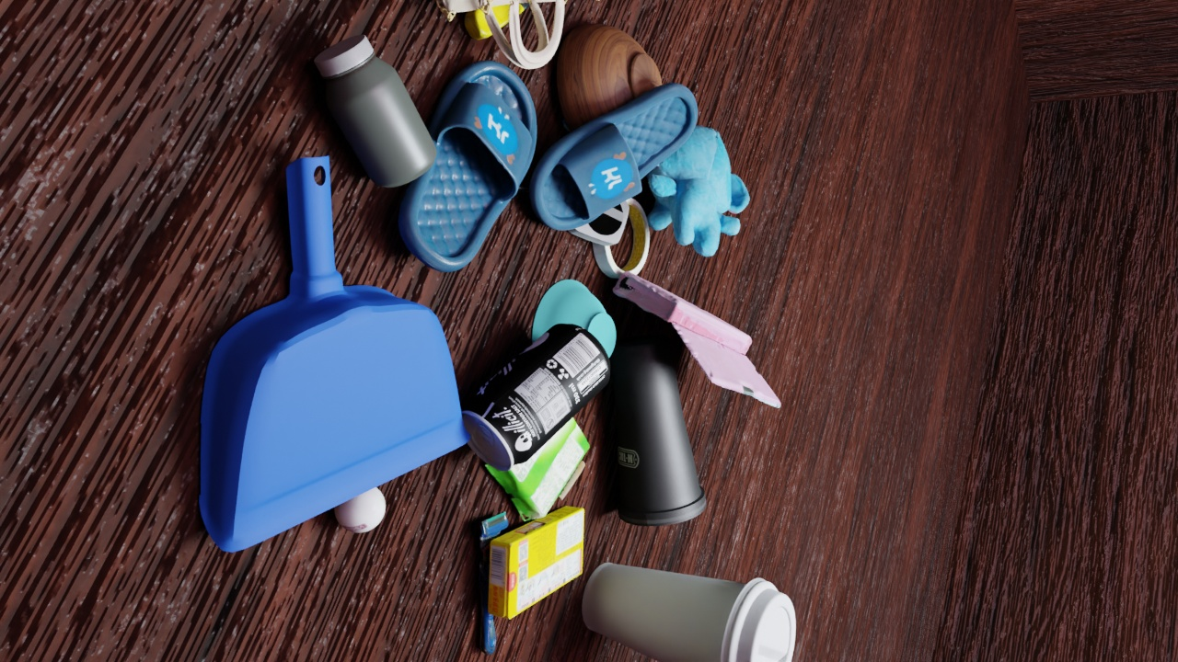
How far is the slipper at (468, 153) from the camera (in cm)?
74.2
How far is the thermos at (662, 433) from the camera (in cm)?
99.2
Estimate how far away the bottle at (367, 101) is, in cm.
65.9
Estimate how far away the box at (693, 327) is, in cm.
101.0
